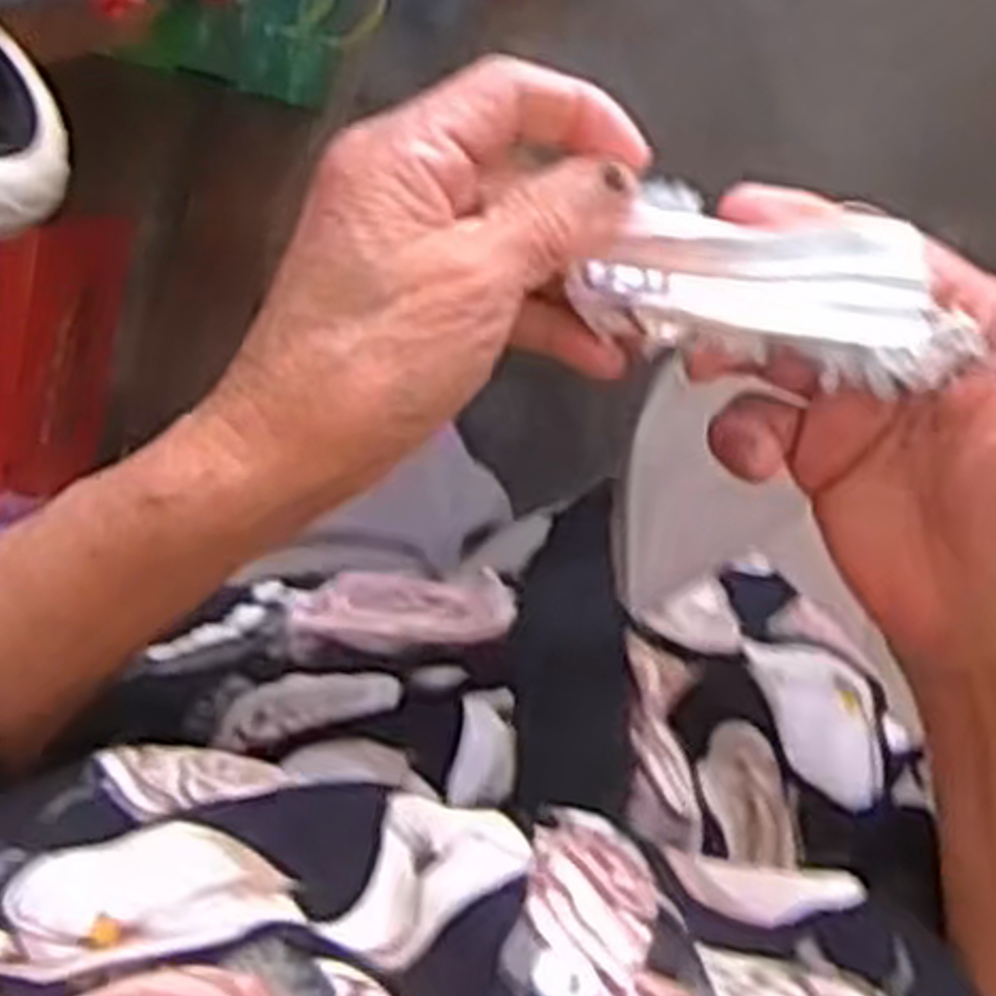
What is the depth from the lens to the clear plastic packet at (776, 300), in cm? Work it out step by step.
Opposite edges: (570, 271), (987, 354)
True span across the view ≈ 10.3 cm
Span in the image = √((987 − 570)² + (354 − 271)²) = 425 px
Focal length ≈ 1480 px
Depth = focal length × true span / span in the image = 1480 × 10.3 / 425 = 35.9 cm
